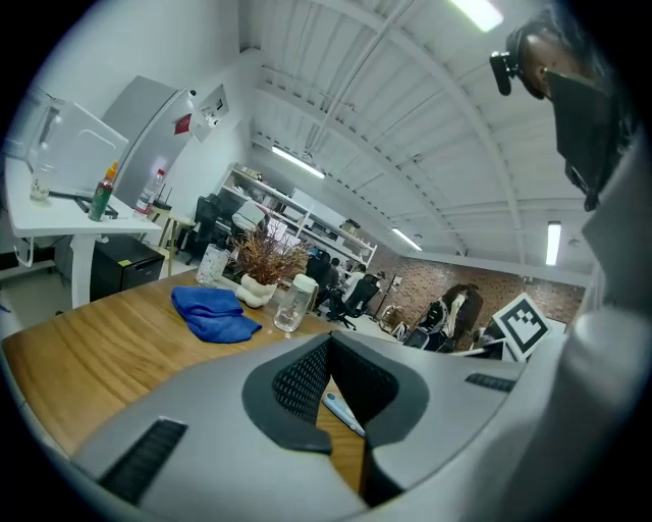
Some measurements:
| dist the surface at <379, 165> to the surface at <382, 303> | 164 inches |
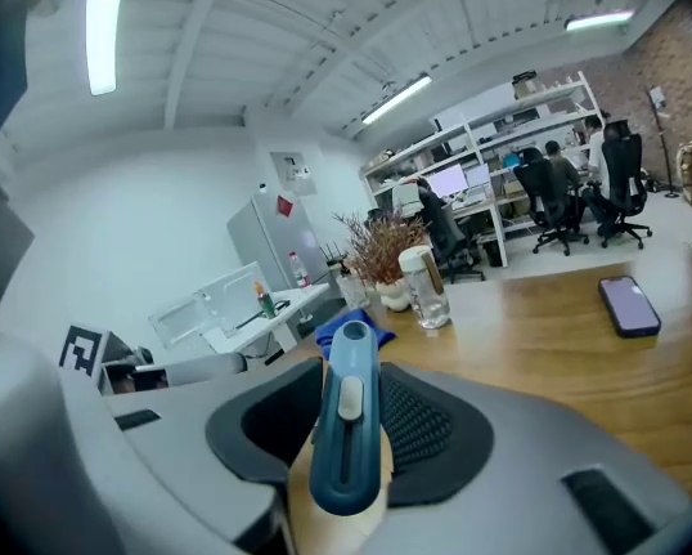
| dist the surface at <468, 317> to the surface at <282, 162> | 97 inches |
